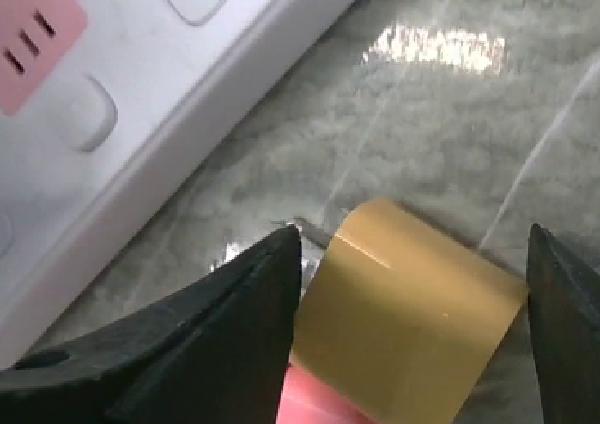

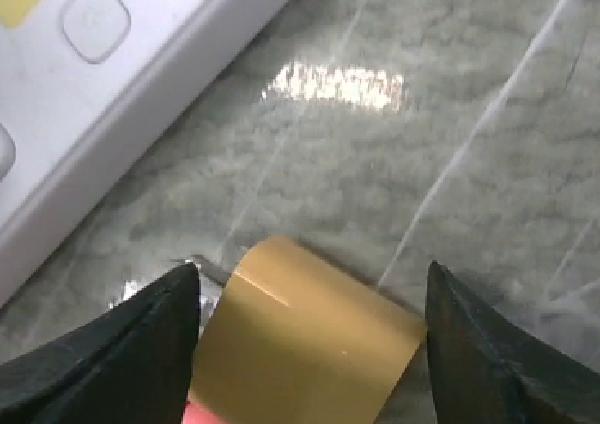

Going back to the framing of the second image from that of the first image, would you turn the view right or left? right
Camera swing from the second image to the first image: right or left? left
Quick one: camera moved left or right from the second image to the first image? left
